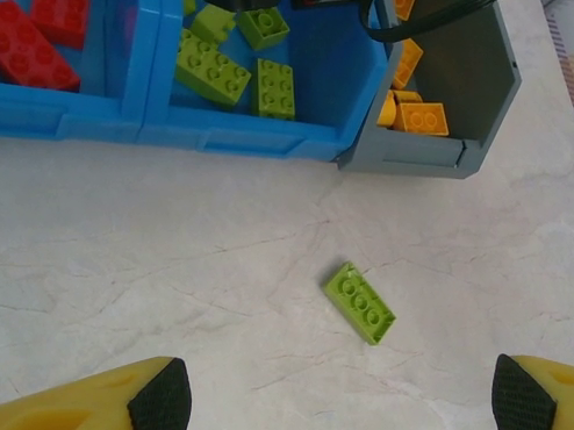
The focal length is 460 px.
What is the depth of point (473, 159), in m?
0.428
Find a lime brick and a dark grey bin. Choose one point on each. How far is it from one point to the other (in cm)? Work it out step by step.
Lime brick: at (208, 72), depth ≈ 33.7 cm
Dark grey bin: at (466, 70), depth ≈ 44.0 cm
Difference across the image ≈ 22.3 cm
Depth difference = 44.0 - 33.7 = 10.3 cm
Straight-line distance = √(difference across the image² + depth difference²) = √(22.3² + 10.3²) = 24.6 cm
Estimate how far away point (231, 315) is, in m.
0.319
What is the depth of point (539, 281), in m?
0.523
